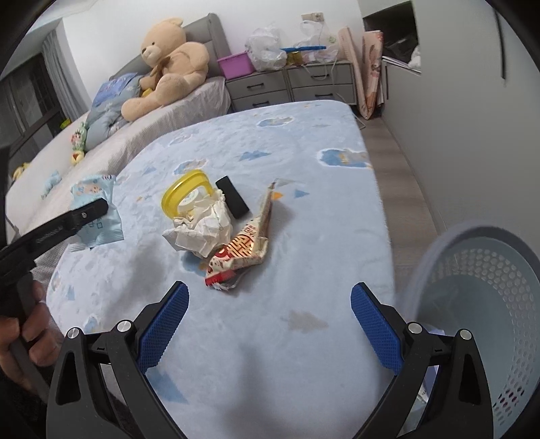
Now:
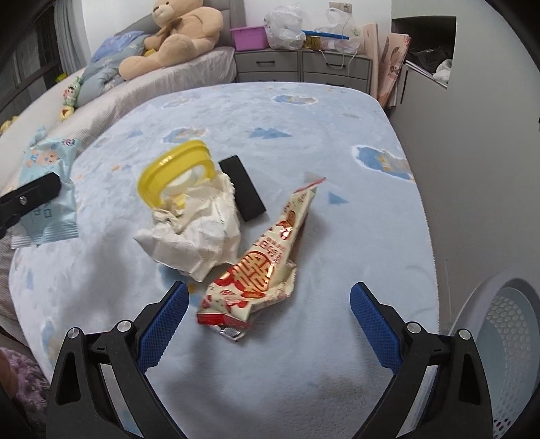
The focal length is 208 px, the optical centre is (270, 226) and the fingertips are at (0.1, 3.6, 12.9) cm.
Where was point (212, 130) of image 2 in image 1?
[211, 159]
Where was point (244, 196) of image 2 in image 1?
[233, 201]
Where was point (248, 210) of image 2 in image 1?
[236, 210]
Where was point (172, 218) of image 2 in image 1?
[186, 221]
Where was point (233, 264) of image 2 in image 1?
[227, 244]
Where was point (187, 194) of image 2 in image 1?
[194, 205]
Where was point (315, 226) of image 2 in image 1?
[283, 214]
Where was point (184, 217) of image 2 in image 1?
[194, 219]
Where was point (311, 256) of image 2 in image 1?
[280, 233]
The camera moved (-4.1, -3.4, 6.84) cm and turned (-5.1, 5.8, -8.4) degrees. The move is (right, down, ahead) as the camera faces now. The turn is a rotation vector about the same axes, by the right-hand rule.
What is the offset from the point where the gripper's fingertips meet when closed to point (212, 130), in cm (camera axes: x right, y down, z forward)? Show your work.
Match in image 1: (211, 159)
Lens distortion: too large to triangulate
Depth ≈ 28.3 cm
Right of the camera ≈ -8.8 cm
Down from the camera ≈ -14.6 cm
Offset = (right, down, depth) - fingertips = (-8.8, -14.6, 28.3) - (0.1, 3.6, 12.9) = (-8.9, -18.2, 15.4) cm
Between the fingers? no
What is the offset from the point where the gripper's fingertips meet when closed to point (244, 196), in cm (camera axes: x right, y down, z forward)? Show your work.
Match in image 1: (233, 201)
Lens distortion: small
With the camera's turn undone = (233, 201) rotated by (5.1, -5.8, 8.4) degrees = (216, 174)
Disparity in x = 216 - 244 = -28 px
Pixels from centre = 216 - 270 = -54 px
Depth = (focal length × move right - pixels from centre × move ahead) / disparity = (208 × (-4.1) - (-54) × 6.84) / (-28) = (-852.8 - (-369.36)) / (-28) = -483.44 / (-28) = 17.3 cm
Right of the camera = (x - centre x) × depth / focal length = (244 - 270) × 17.3 / 208 = -2.2 cm
Down from the camera = (y - centre y) × depth / focal length = (196 - 226) × 17.3 / 208 = -2.5 cm
Offset = (right, down, depth) - fingertips = (-2.2, -2.5, 17.3) - (0.1, 3.6, 12.9) = (-2.3, -6.1, 4.4) cm
Between the fingers? no
